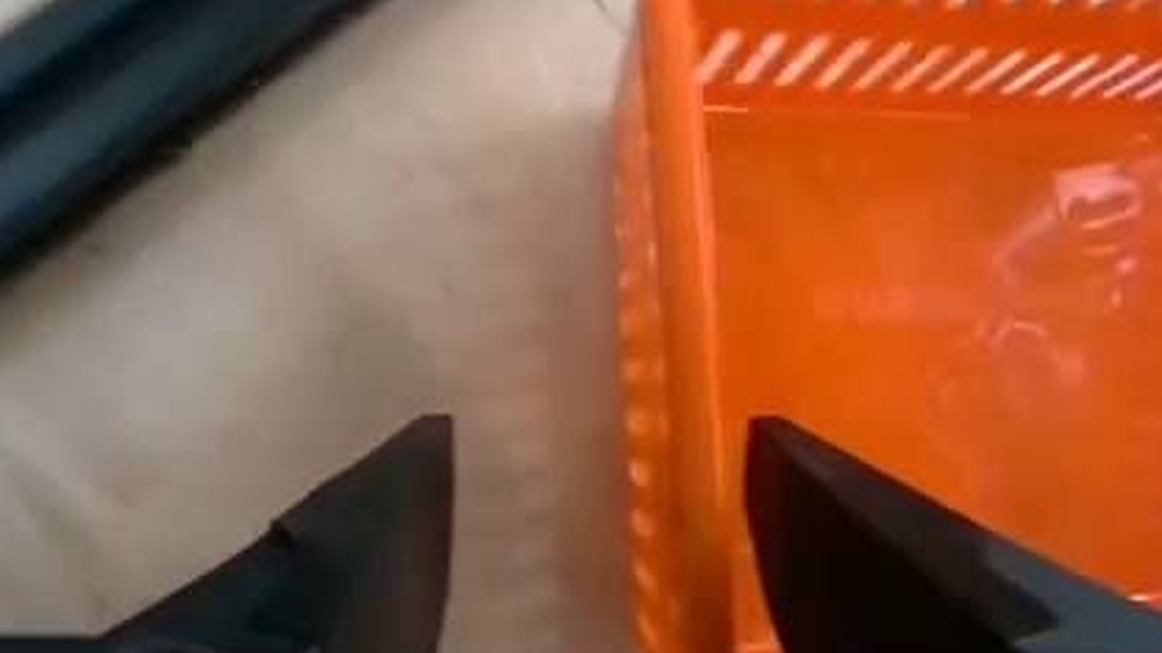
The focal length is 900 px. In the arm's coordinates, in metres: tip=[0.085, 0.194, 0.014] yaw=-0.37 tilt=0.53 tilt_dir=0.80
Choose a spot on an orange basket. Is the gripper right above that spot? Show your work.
Orange basket: at (1016, 101)
Where the gripper would land: (614, 461)
Error right in the image ~ 0.079 m
Error up in the image ~ 0.060 m
Image right, in the arm's axes = (cos(yaw), sin(yaw)) = (cos(-0.37), sin(-0.37)) = (0.932, -0.362)
Image up, in the arm's axes = (-sin(yaw), cos(yaw)) = (0.362, 0.932)
Move = error right * image right + error up * image up = 0.079 * (0.932, -0.362) + 0.060 * (0.362, 0.932) = (0.095, 0.027) m
Target = tip + move = (0.085, 0.194) + (0.095, 0.027) = (0.180, 0.221) m
Length of the move = sqrt(0.095**2 + 0.027**2) = 0.099 m
Lined up (within 0.02 m)? 0.099 >= 0.02, so no
